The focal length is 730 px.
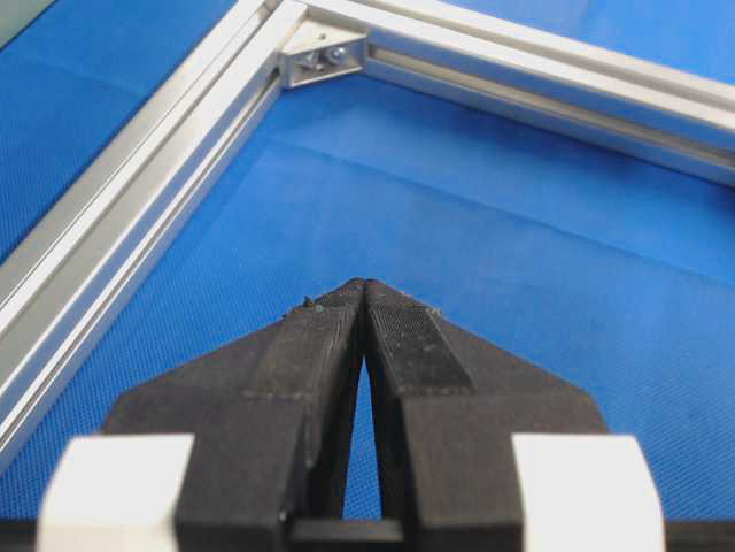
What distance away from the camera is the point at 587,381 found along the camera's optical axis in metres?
0.245

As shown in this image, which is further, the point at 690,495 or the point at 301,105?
the point at 301,105

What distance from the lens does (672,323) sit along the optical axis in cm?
26.1

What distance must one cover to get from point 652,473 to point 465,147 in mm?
150

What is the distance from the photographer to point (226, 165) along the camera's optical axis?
0.297 metres

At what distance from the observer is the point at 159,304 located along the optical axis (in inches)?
10.06

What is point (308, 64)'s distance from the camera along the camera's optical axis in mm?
324

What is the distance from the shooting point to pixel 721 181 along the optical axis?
0.301m

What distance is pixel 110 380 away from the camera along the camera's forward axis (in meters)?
0.237

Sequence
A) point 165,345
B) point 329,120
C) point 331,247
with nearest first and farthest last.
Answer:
point 165,345 → point 331,247 → point 329,120

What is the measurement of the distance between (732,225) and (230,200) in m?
0.200

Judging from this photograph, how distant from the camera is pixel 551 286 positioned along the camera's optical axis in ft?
0.881

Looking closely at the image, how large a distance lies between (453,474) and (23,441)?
0.632ft

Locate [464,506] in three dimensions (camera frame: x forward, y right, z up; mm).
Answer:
(63, 9, -20)

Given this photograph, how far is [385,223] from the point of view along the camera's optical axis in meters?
0.283

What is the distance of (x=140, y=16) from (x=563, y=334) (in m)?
0.251

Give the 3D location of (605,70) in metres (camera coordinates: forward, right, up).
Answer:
(0.299, 0.103, 0.082)

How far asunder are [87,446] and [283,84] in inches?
10.84

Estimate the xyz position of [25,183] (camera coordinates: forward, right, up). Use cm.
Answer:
(28.8, -13.0, 3.5)

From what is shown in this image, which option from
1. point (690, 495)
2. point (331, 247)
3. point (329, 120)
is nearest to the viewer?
point (690, 495)

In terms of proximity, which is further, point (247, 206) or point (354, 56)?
point (354, 56)

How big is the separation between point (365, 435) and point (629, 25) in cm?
26.7

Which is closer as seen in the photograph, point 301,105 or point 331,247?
point 331,247
